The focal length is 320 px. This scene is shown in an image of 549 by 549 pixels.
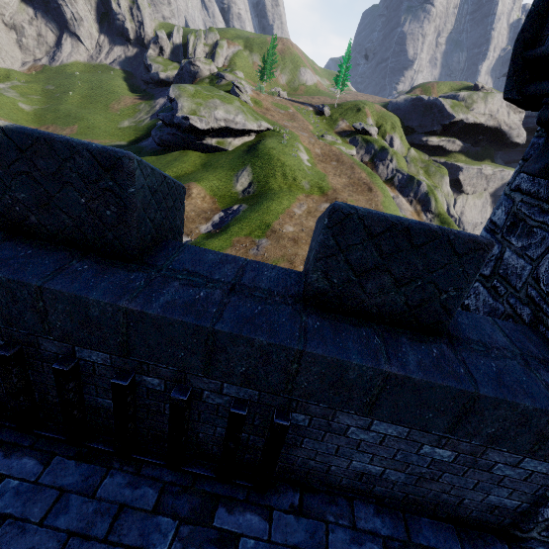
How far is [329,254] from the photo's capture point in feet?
8.88

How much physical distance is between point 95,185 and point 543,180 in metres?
5.06

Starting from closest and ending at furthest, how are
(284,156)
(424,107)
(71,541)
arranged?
(71,541), (284,156), (424,107)

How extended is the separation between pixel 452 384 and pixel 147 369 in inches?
98.1

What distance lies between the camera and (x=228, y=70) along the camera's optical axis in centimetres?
5755

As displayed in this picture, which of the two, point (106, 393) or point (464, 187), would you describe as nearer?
point (106, 393)

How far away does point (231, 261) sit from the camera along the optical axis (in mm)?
3421

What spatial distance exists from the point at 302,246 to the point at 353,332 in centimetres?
2504

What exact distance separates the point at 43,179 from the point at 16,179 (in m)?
0.26

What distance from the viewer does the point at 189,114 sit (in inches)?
1523

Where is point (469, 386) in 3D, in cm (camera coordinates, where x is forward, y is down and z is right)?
(241, 86, 151)

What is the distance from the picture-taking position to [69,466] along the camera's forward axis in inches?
116

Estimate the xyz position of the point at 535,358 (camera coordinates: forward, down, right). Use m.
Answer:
(2.93, 0.79, 2.46)

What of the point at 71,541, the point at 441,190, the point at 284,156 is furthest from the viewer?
the point at 441,190

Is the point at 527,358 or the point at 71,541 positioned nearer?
the point at 71,541

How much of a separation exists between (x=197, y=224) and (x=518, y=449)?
103 ft

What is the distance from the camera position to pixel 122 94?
209ft

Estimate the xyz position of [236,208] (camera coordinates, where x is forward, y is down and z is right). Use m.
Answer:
(33.24, -6.92, -3.91)

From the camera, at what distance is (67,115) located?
2255 inches

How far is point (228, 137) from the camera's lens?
141 feet

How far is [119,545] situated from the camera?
2.53 m

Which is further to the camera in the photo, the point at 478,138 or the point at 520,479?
the point at 478,138

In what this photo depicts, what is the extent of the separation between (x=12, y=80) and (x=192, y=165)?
5171cm
